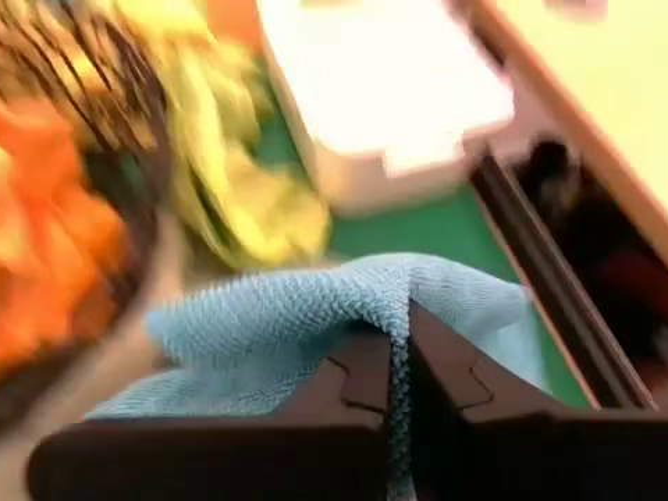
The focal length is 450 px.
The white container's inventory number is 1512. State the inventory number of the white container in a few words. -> Inventory number 1512
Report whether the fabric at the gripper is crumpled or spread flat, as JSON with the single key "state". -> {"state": "crumpled"}
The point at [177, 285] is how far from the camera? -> About 233 millimetres.
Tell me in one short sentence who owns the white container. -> The photo can't show who owns the white container.
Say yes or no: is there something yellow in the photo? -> Yes, there is.
